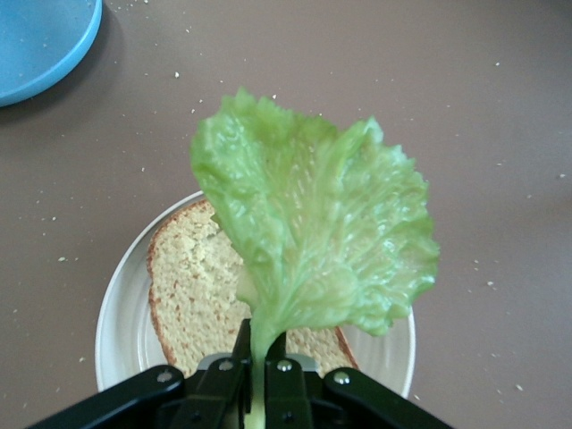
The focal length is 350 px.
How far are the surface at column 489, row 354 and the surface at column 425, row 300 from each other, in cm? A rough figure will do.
Approx. 5 centimeters

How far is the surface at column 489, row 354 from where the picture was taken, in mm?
Approx. 231 millimeters

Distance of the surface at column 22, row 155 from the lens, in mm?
Approx. 295 millimeters

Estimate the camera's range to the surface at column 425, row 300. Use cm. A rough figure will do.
Approx. 24 centimeters

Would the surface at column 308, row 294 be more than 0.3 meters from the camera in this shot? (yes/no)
No

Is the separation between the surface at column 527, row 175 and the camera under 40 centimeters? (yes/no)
Yes

